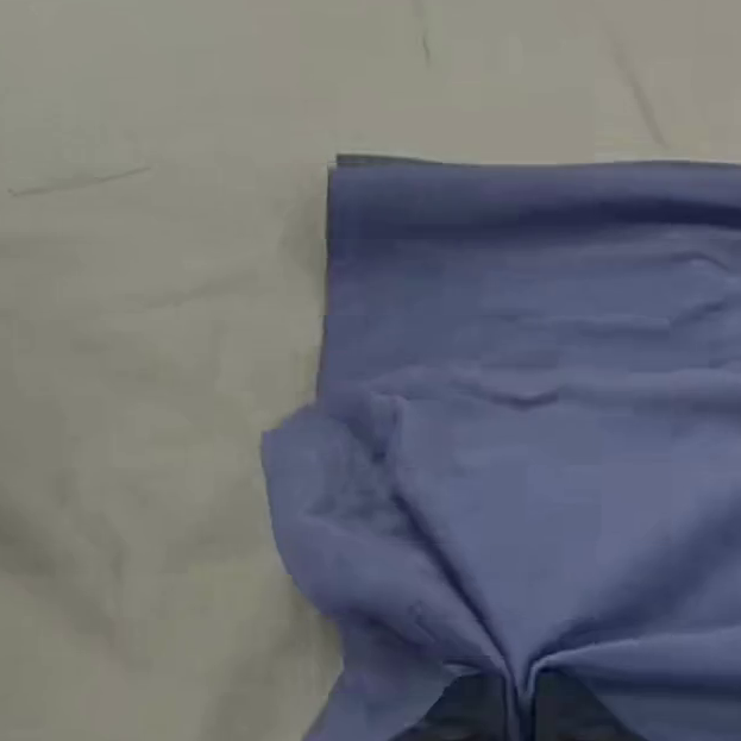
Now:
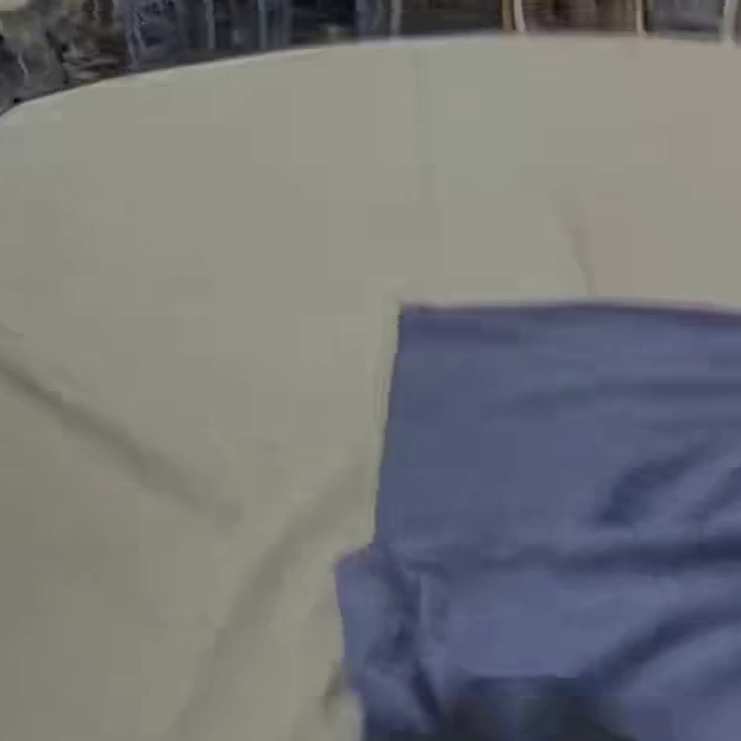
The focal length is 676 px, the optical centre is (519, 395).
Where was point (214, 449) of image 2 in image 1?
[78, 483]
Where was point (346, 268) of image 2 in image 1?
[292, 141]
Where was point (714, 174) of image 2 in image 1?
out of view
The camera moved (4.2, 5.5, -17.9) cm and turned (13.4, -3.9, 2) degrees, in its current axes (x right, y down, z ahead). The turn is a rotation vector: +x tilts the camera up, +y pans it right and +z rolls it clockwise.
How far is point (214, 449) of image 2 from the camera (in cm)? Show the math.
Same point in image 1: (78, 483)
Lens distortion: too large to triangulate
Depth ~ 39.0 cm
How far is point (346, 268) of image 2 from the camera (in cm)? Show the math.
Same point in image 1: (292, 141)
Lens distortion: too large to triangulate
Depth ~ 53.8 cm
